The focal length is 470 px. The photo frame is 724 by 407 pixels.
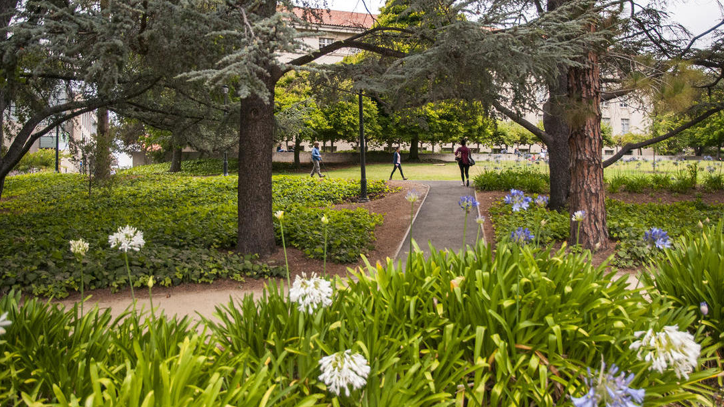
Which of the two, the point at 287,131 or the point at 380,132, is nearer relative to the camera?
the point at 287,131

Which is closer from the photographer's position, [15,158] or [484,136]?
[15,158]

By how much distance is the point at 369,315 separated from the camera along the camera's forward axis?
8.51 feet

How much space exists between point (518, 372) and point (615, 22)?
6.70m

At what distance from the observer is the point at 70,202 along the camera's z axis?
505 inches

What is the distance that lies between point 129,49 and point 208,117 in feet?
14.3

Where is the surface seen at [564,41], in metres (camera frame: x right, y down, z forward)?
(2.43, -1.94, 5.54)

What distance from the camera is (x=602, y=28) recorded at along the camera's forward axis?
7059 millimetres

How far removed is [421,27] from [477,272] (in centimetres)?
472

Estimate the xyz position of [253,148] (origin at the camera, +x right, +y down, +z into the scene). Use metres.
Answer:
(-1.68, -0.84, 7.18)

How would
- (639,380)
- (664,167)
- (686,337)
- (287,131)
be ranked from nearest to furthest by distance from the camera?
(686,337), (639,380), (287,131), (664,167)

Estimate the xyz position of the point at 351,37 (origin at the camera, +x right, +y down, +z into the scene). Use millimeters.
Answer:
(-185, -2985, 8312)

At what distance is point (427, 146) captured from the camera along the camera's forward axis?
48419 millimetres

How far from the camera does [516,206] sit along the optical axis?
370cm

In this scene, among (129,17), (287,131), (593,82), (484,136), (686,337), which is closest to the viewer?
(686,337)

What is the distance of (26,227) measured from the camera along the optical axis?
8.83 metres

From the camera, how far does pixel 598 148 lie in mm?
7327

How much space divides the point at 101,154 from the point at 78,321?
13.2 m

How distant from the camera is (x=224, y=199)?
13.5 metres

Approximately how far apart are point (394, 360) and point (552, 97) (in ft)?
22.9

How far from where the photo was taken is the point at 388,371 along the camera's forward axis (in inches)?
88.4

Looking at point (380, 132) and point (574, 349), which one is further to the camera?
point (380, 132)

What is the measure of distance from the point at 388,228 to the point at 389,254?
203cm
